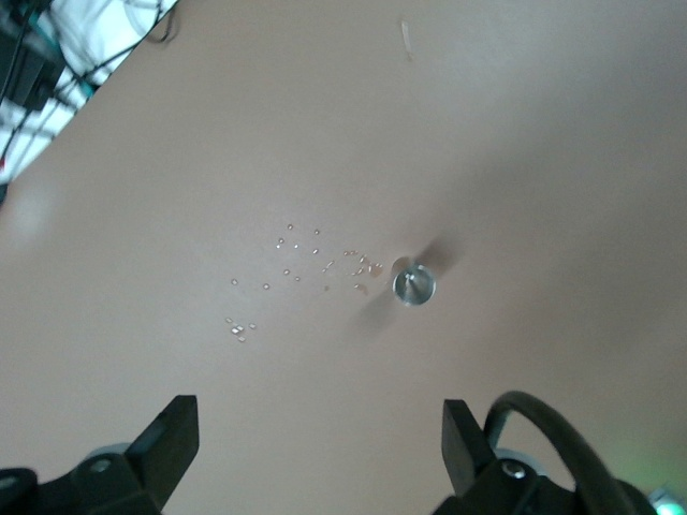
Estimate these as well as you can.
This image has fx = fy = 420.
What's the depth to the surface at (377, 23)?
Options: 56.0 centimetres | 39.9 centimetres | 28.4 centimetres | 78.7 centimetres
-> 56.0 centimetres
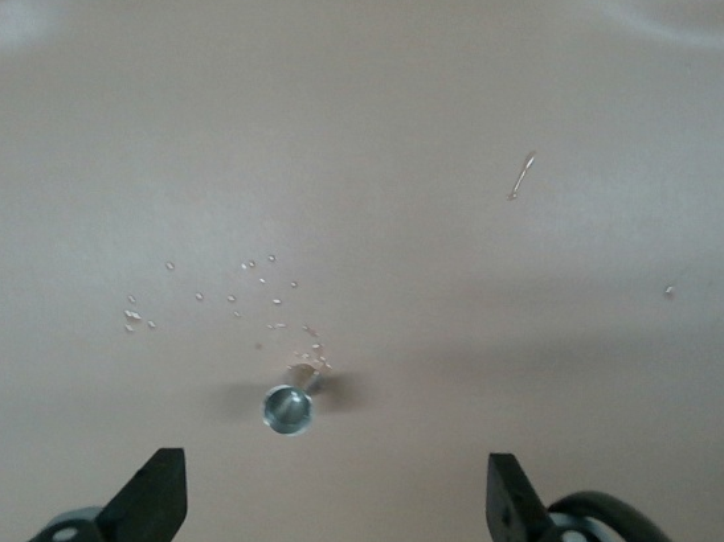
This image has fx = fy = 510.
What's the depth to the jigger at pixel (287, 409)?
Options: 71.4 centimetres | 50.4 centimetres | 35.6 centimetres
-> 50.4 centimetres
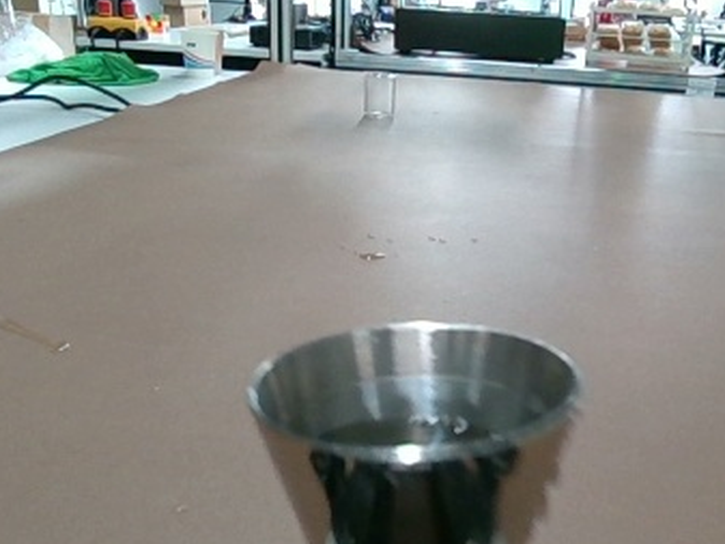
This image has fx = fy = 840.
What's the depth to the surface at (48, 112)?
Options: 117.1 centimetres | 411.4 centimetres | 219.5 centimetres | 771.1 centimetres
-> 117.1 centimetres
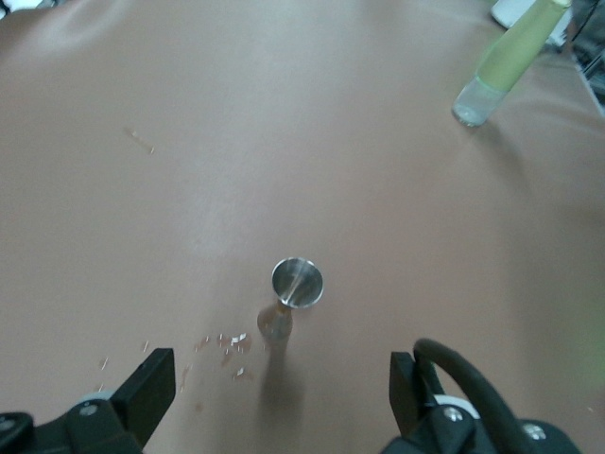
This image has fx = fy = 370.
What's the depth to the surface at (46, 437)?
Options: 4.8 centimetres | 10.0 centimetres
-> 10.0 centimetres
